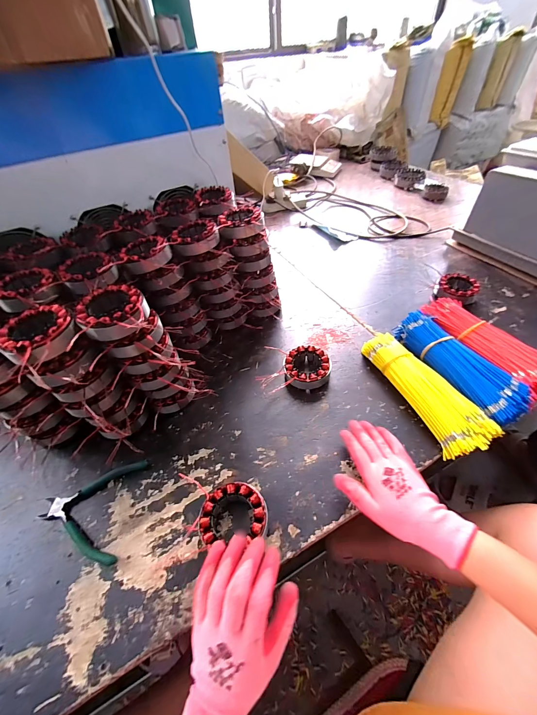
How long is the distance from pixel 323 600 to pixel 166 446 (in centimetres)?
64.3

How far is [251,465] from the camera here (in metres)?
0.44

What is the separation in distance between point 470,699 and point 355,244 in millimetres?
928

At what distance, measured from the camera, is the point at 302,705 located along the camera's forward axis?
25.02 inches

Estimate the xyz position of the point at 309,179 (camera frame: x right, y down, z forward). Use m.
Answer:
(0.175, -0.760, 1.212)

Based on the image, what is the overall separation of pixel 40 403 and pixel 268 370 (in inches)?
14.80

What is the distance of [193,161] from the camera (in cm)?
60.9

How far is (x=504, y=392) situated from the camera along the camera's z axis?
0.45 meters

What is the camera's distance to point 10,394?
0.40m

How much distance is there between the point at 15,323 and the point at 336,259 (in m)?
0.75

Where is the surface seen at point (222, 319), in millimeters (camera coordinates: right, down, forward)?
(-101, -83, 626)

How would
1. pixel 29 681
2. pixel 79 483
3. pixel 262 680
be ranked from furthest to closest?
1. pixel 79 483
2. pixel 29 681
3. pixel 262 680

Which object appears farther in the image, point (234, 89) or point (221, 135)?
point (234, 89)

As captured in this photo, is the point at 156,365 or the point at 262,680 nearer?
the point at 262,680

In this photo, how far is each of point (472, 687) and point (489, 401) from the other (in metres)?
0.36

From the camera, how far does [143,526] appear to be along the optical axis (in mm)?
395

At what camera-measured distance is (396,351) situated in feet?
1.70

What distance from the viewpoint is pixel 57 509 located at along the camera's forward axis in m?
0.41

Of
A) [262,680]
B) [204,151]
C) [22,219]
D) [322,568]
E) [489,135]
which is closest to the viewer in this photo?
[262,680]

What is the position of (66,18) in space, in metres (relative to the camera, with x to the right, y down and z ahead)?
(-0.262, -0.441, 0.368)

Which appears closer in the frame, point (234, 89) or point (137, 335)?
point (137, 335)

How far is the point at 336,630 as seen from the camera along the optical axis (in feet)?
2.30

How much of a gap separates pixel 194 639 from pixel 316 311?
58.6cm
